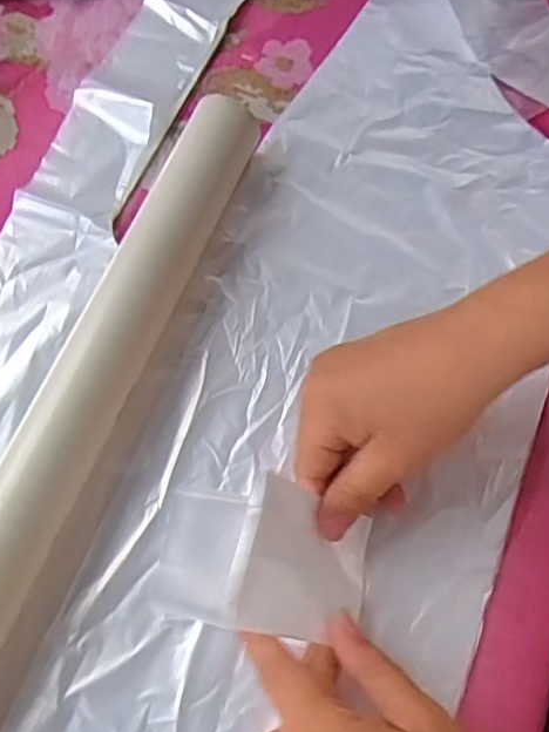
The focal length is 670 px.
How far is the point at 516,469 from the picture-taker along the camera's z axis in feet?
1.126

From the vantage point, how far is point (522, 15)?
43.7cm

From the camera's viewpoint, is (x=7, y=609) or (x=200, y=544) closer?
(x=7, y=609)

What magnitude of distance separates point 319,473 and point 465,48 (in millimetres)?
293

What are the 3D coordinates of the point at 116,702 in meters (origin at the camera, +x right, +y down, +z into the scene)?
(-0.070, 0.149, 0.293)

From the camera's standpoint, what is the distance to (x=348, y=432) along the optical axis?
288 millimetres

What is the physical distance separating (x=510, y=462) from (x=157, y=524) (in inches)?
7.04

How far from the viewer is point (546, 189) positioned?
398 mm

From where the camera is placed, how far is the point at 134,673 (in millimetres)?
298

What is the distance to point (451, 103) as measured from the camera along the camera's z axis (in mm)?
416

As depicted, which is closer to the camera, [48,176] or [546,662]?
[546,662]

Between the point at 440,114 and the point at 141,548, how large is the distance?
0.998 ft

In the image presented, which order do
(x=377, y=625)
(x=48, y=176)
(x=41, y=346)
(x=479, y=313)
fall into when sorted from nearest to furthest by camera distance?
(x=479, y=313)
(x=377, y=625)
(x=41, y=346)
(x=48, y=176)

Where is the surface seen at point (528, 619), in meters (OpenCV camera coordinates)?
(0.120, 0.121, 0.323)

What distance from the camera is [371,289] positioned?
37.5 centimetres

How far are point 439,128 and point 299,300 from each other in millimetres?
142

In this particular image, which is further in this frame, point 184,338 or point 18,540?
point 184,338

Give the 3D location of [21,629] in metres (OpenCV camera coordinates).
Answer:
(-0.112, 0.116, 0.290)

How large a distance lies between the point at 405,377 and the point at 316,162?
6.92 inches

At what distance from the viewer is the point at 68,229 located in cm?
37.2

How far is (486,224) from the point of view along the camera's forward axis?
392mm

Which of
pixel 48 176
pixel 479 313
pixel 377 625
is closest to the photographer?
pixel 479 313

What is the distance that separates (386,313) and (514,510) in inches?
4.74
